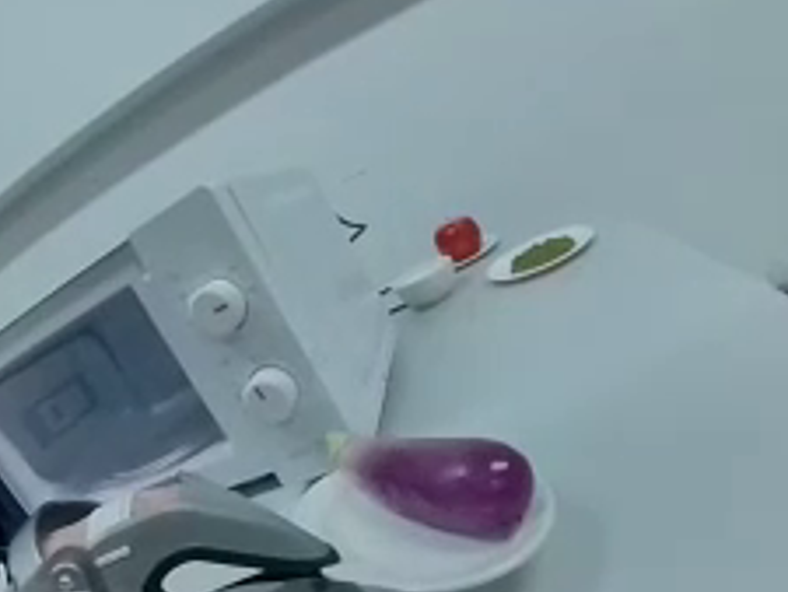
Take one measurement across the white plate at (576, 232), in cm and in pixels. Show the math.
Physical size ≈ 15.1 cm
Edge pixels: (486, 273), (593, 237)
Size in pixels = √((593 - 486)² + (273 - 237)²) = 113 px
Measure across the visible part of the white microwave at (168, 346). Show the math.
Physical size ≈ 23.8 cm
Edge pixels: (108, 256), (258, 480)
Size in pixels = √((258 - 108)² + (480 - 256)²) = 270 px
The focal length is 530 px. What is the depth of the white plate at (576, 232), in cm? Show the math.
Distance = focal length · physical size / size in pixels = 530 · 15.1 / 113 = 70.8 cm
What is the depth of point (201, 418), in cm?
53.4
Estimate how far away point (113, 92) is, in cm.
133.4
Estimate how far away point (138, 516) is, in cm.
22.6
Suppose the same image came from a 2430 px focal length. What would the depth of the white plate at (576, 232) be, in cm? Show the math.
Distance = focal length · physical size / size in pixels = 2430 · 15.1 / 113 = 324.7 cm
